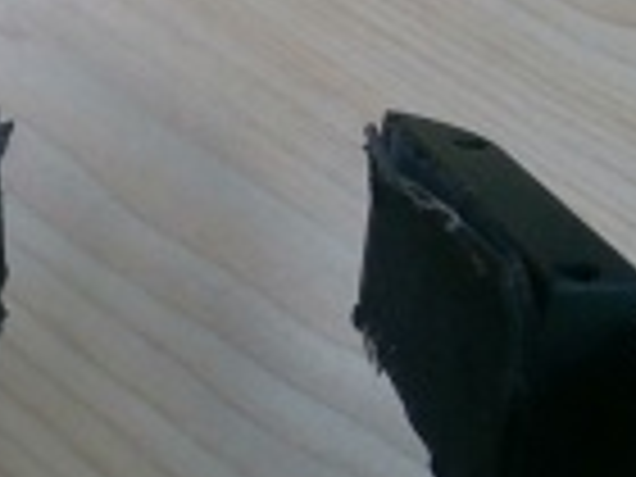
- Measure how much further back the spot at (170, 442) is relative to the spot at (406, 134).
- 7.6 centimeters
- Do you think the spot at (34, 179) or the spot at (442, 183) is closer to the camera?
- the spot at (442, 183)
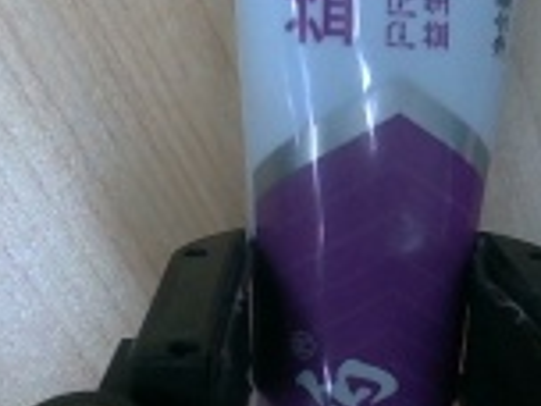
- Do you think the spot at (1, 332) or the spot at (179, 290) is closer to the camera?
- the spot at (179, 290)
